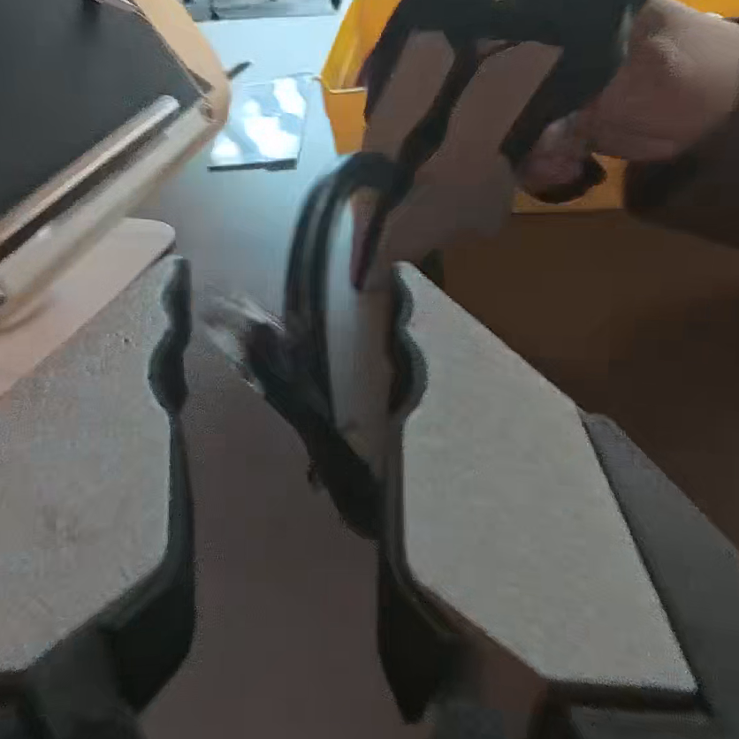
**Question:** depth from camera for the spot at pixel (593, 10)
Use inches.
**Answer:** 9.3 inches

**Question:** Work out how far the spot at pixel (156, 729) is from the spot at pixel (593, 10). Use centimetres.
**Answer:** 27.7 centimetres

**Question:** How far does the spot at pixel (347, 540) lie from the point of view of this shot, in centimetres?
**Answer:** 28.7 centimetres

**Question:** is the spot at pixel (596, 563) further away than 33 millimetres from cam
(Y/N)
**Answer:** Y

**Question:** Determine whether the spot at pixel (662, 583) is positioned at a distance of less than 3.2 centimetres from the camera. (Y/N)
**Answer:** N

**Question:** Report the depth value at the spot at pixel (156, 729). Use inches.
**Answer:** 9.3 inches

